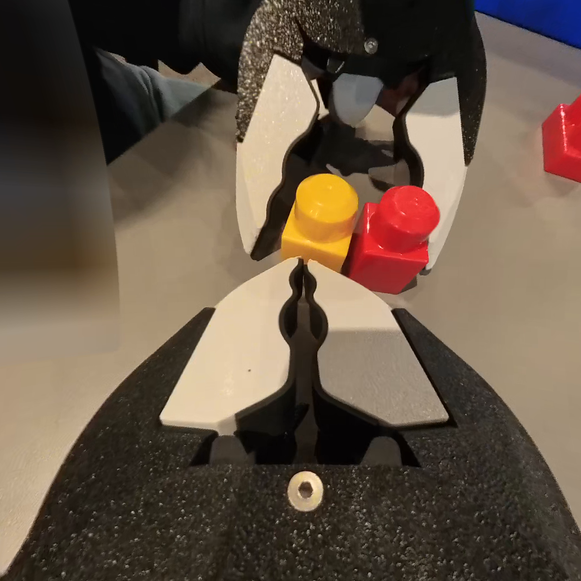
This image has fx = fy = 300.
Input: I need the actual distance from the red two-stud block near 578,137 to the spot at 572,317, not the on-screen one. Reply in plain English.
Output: Just about 13.7 centimetres.
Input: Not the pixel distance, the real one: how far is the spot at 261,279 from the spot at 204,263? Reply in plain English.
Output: It's about 7.5 centimetres.
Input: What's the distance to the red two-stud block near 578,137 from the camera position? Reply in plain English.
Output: I'd say 20.5 centimetres.
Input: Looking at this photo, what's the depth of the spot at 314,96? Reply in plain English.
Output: Around 13.6 centimetres.
